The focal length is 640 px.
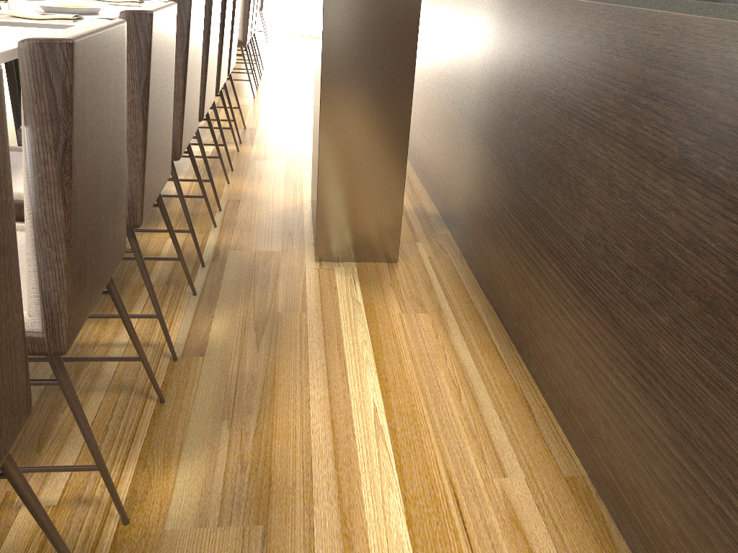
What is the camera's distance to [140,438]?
1.47 metres

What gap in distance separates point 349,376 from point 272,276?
25.6 inches

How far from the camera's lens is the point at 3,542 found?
1192 millimetres

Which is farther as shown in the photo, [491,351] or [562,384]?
[491,351]

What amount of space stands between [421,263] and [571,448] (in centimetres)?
104

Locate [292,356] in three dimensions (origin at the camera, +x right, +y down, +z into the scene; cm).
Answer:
(-22, 30, 181)

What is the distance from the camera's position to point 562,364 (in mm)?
1592

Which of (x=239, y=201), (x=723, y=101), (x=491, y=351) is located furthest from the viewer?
(x=239, y=201)

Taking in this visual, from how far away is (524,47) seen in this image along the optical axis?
189 centimetres

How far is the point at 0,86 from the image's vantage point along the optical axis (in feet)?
2.27

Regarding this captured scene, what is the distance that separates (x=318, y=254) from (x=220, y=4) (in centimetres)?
123

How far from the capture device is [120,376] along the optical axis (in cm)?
168

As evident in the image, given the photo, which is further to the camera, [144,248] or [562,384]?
[144,248]

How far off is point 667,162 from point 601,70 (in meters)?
0.35

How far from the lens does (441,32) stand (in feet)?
9.71

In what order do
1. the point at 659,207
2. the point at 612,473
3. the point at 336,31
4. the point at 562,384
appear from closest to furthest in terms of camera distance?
the point at 659,207 < the point at 612,473 < the point at 562,384 < the point at 336,31

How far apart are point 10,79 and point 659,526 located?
2.97 m

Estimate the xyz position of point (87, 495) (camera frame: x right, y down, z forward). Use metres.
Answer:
(-0.58, 0.50, 1.31)

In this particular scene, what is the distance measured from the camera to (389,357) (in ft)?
6.03

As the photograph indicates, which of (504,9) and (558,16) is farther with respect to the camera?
(504,9)

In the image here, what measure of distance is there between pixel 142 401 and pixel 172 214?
130 centimetres

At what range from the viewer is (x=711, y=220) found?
1.03m

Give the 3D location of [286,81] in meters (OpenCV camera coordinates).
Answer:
(-0.77, -1.57, 5.95)
